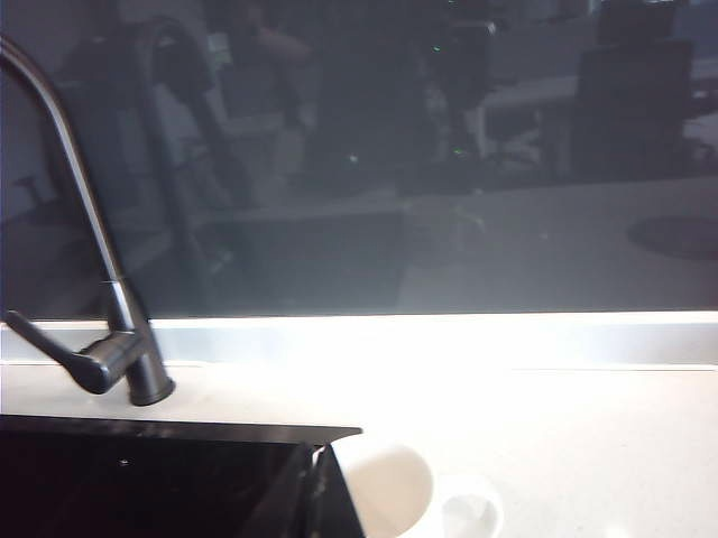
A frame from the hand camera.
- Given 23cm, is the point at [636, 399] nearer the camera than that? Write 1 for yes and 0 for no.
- 0
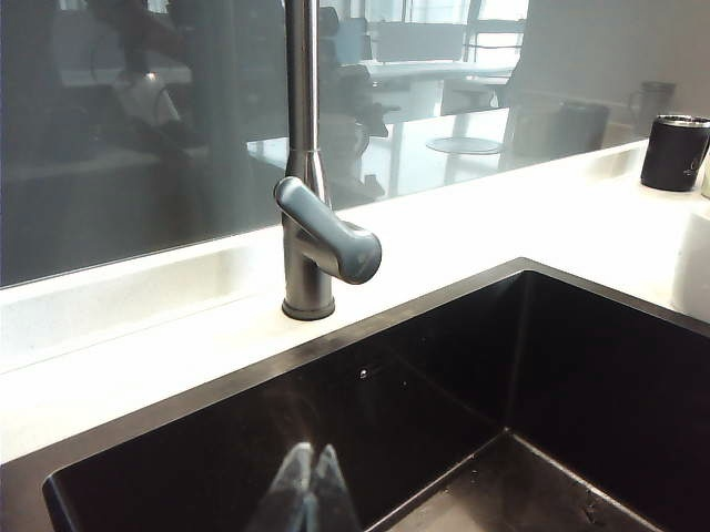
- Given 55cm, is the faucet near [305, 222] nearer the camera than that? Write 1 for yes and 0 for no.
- 1
